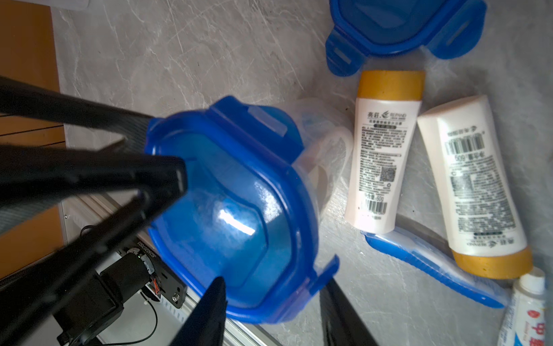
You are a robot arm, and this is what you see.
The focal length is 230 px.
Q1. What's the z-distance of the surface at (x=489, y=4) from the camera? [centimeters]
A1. 13.6 centimeters.

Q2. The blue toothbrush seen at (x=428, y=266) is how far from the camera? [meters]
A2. 0.192 meters.

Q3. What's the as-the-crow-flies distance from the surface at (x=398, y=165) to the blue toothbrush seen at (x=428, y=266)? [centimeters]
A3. 8.7 centimeters.

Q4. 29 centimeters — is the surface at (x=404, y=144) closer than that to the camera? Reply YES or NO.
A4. YES.

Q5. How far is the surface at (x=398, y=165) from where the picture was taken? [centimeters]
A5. 16.9 centimeters.

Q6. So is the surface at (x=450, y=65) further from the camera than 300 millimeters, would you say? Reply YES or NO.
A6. NO.

